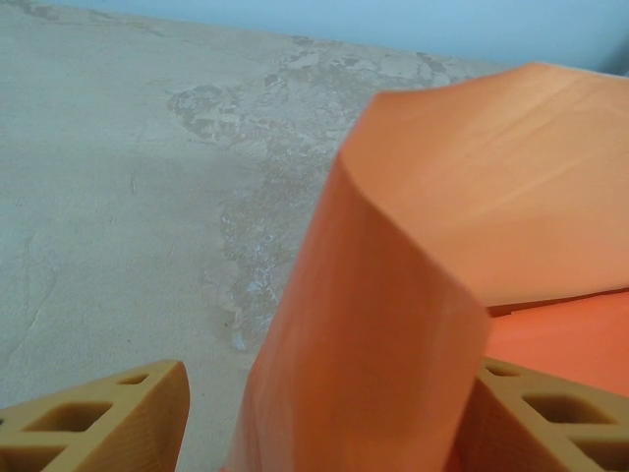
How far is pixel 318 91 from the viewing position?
16.08 inches

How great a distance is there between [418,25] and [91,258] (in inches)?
20.68

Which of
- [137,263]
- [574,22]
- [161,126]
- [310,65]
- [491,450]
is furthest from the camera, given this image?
[574,22]

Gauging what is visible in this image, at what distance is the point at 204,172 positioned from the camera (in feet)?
1.013

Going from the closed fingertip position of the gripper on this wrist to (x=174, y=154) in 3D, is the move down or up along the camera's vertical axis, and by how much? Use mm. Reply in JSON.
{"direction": "up", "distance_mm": 98}

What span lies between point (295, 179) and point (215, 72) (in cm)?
15.5

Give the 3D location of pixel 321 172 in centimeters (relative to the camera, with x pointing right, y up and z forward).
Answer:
(1.0, 5.4, 34.0)

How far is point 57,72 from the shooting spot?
33.5cm

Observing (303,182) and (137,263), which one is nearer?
(137,263)

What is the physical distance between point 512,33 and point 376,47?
0.829 ft

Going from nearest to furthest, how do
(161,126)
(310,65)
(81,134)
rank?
1. (81,134)
2. (161,126)
3. (310,65)

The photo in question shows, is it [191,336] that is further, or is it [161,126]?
[161,126]

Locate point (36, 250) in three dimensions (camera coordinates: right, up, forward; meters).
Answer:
(-0.174, -0.011, 0.241)

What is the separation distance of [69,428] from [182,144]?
279mm

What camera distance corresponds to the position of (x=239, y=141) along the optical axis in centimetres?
33.8

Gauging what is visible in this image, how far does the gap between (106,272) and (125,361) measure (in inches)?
2.36

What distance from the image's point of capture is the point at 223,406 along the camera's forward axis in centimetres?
21.6

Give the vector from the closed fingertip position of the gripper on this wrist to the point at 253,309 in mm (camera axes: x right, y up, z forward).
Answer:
(-39, -16, 159)

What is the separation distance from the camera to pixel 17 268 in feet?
0.760

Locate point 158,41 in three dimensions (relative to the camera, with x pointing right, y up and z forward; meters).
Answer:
(-0.158, 0.199, 0.394)

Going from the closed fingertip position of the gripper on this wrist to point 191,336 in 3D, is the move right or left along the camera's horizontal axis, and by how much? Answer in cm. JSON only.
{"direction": "left", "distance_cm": 7.4}

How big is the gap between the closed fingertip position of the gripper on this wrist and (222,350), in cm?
15.4

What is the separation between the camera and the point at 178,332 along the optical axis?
0.233 metres

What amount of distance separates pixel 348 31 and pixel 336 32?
1.7cm

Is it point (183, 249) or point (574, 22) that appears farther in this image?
point (574, 22)

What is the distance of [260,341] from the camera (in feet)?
0.793

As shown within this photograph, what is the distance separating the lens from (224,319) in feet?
0.803
